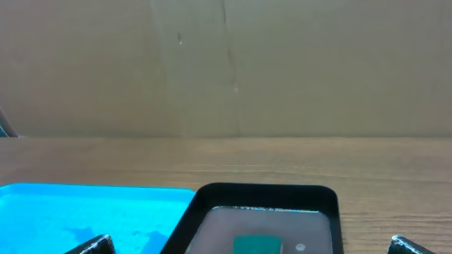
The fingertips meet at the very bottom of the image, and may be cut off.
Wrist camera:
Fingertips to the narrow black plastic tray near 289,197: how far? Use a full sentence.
Measured at the fingertips, my distance to the narrow black plastic tray near 289,197 is 29.8cm.

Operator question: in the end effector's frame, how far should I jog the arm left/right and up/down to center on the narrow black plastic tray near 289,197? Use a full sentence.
To center the narrow black plastic tray near 289,197 on the tool axis, the gripper moves 5.3cm right and 15.1cm down.

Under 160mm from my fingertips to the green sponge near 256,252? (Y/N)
N

